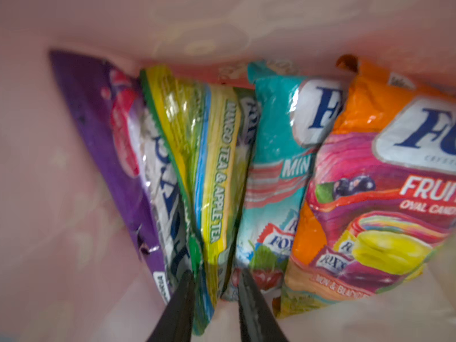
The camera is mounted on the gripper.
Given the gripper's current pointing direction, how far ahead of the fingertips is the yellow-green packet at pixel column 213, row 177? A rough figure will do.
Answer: Roughly 2 cm.
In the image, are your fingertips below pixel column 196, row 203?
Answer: Yes.
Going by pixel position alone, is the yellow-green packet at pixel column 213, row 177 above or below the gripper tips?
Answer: Above.
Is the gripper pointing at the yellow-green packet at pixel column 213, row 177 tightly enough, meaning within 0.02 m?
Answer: No.
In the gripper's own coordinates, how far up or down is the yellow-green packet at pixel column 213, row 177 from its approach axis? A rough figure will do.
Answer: 4 cm up.
